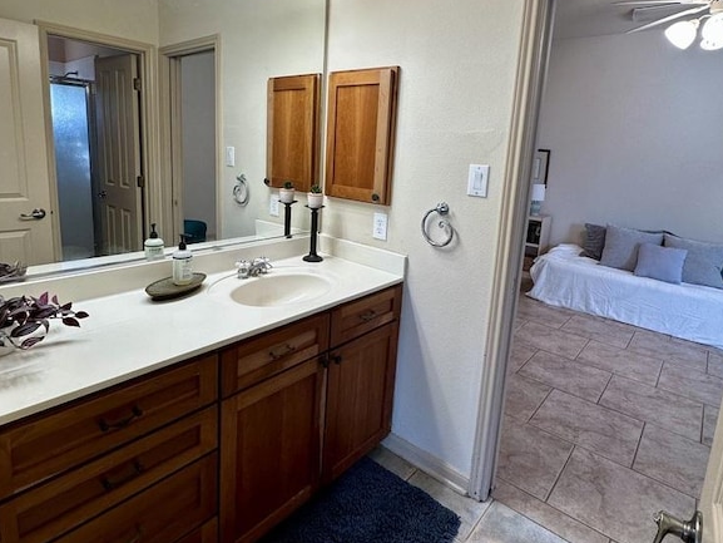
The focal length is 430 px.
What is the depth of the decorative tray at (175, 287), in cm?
146.3
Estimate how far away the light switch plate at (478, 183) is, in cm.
161.6
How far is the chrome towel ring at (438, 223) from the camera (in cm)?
173.0
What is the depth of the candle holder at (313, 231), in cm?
204.1
